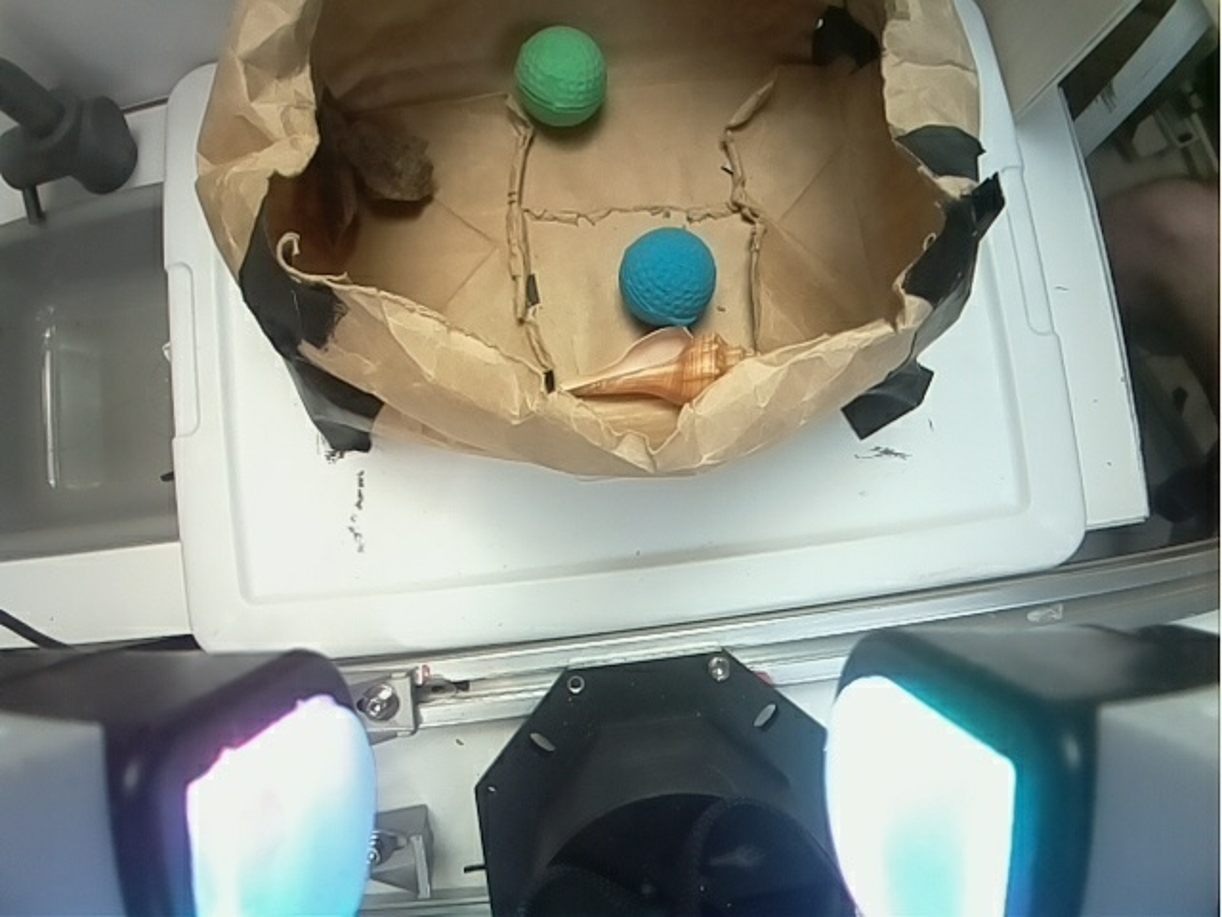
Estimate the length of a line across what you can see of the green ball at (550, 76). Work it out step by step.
Physical size ≈ 4.0 cm
Opposite edges: (514, 76), (606, 76)
Apparent size = 606 − 514 = 92 px
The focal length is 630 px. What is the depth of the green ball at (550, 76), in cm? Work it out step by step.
Depth = focal length × physical size / apparent size = 630 × 4.0 / 92 = 27.4 cm
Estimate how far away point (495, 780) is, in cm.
26.9
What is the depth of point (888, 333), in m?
0.161
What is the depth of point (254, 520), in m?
0.289
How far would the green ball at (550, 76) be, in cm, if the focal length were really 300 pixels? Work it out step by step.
Depth = focal length × physical size / apparent size = 300 × 4.0 / 92 = 13.0 cm
